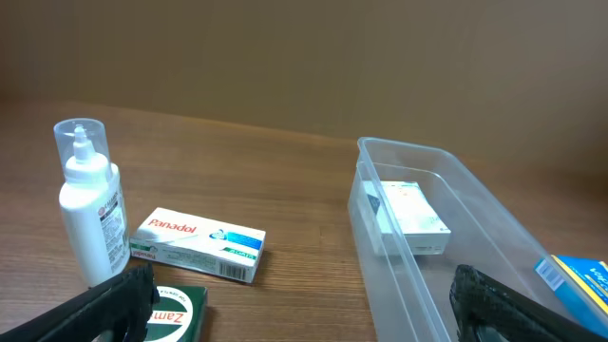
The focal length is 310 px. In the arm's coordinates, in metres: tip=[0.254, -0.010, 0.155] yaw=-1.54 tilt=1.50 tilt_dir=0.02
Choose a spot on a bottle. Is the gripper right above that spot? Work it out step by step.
Bottle: at (91, 200)
Going straight down, the gripper lands: below the picture
Offset right in the picture: about -0.142 m
Offset up in the picture: about 0.114 m
Picture right, in the arm's axes = (cos(yaw), sin(yaw)) = (cos(-1.54), sin(-1.54)) = (0.031, -1.000)
Picture up, in the arm's axes = (-sin(yaw), cos(yaw)) = (1.000, 0.031)
Move = offset right * picture right + offset up * picture up = -0.142 * (0.031, -1.000) + 0.114 * (1.000, 0.031) = (0.110, 0.146) m
Goal = tip + move = (0.254, -0.010) + (0.110, 0.146) = (0.364, 0.136) m
Distance to move = sqrt(0.110^2 + 0.146^2) = 0.183 m
Lined up (within 0.02 m)? 0.183 >= 0.02, so no
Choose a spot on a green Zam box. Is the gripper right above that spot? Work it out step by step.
Green Zam box: at (178, 314)
Going straight down, the gripper lands: below the picture
Offset right in the picture: about -0.068 m
Offset up in the picture: about 0.077 m
Picture right, in the arm's axes = (cos(yaw), sin(yaw)) = (cos(-1.54), sin(-1.54)) = (0.031, -1.000)
Picture up, in the arm's axes = (-sin(yaw), cos(yaw)) = (1.000, 0.031)
Move = offset right * picture right + offset up * picture up = -0.068 * (0.031, -1.000) + 0.077 * (1.000, 0.031) = (0.075, 0.070) m
Goal = tip + move = (0.254, -0.010) + (0.075, 0.070) = (0.329, 0.060) m
Distance to move = sqrt(0.075^2 + 0.070^2) = 0.103 m
Lined up (within 0.02 m)? 0.103 >= 0.02, so no
